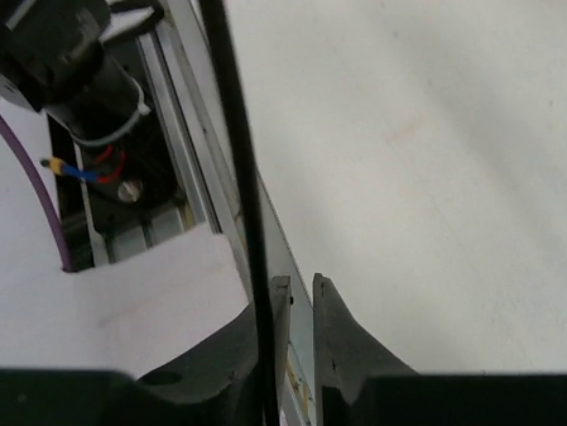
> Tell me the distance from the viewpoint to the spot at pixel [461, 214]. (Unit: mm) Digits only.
289
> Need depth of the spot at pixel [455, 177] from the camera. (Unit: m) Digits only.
0.301
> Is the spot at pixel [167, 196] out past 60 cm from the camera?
no
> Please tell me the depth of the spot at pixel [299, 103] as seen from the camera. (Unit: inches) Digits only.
14.5
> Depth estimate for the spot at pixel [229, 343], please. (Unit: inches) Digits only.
3.7
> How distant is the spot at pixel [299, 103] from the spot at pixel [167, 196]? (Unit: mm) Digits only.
118
